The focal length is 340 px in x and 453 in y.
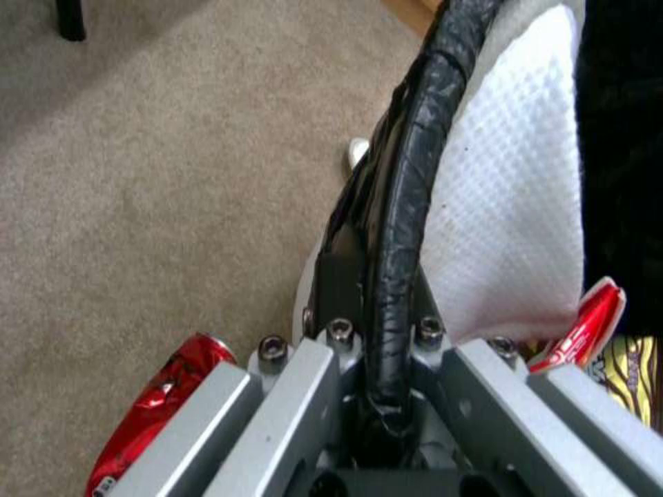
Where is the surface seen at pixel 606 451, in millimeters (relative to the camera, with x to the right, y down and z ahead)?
(51, 29, 61)

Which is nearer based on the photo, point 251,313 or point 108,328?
point 108,328

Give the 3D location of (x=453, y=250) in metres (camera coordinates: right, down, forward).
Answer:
(0.048, 0.001, 0.128)

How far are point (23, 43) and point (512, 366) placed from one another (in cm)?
51.4

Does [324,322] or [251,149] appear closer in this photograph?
[324,322]

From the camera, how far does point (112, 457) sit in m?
0.238

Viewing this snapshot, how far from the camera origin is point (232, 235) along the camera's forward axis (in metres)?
0.392

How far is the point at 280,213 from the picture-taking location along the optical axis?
43.6 centimetres

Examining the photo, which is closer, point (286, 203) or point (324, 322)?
point (324, 322)

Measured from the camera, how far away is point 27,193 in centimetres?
31.1

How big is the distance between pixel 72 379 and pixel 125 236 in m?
0.111

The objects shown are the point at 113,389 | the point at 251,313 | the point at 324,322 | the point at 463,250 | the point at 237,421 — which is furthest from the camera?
the point at 251,313

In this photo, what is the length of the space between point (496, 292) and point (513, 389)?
0.077 metres

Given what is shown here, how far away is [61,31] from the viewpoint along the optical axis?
39.1 centimetres

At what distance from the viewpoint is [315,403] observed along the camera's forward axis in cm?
7.3

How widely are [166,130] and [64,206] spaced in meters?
0.129

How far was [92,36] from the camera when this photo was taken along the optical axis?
413 mm

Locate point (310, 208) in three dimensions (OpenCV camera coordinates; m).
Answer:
(-0.026, -0.039, 0.462)

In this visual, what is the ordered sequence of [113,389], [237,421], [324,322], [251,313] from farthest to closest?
1. [251,313]
2. [113,389]
3. [324,322]
4. [237,421]

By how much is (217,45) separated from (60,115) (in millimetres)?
230

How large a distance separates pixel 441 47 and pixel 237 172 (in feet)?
1.221

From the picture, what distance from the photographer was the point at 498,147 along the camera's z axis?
4.23 inches

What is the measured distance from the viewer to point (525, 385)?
0.070 metres
